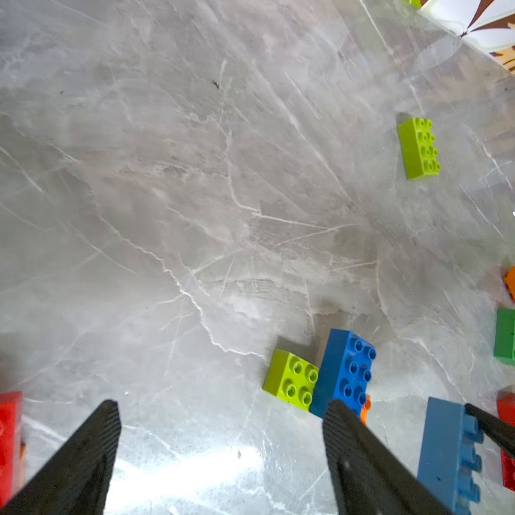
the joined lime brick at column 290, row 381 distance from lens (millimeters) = 217
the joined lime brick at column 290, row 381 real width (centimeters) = 3.6
